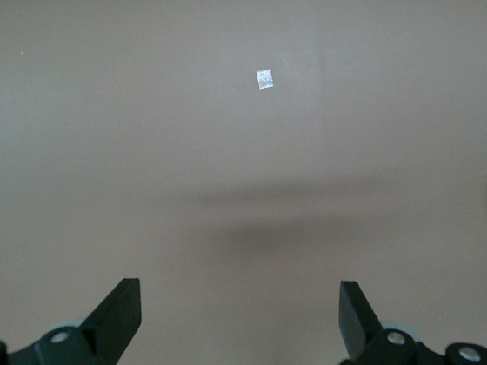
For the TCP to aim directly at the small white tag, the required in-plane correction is 13 mm to the right and 167 mm up.
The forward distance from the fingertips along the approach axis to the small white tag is 415 mm.
